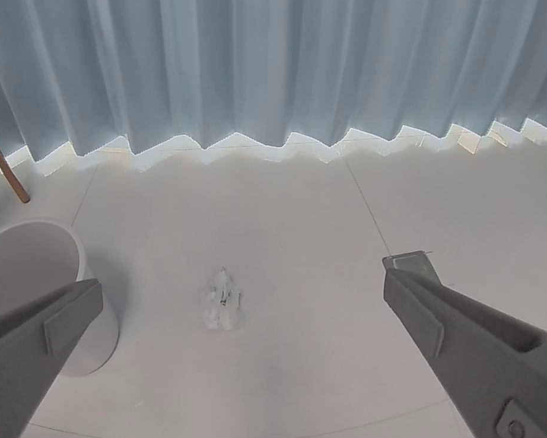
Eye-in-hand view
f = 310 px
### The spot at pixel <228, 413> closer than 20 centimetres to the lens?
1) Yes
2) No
2

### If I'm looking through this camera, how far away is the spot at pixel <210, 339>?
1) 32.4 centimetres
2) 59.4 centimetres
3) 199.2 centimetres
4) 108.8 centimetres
2

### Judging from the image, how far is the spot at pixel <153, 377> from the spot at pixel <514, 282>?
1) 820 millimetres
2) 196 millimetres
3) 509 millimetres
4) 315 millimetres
1

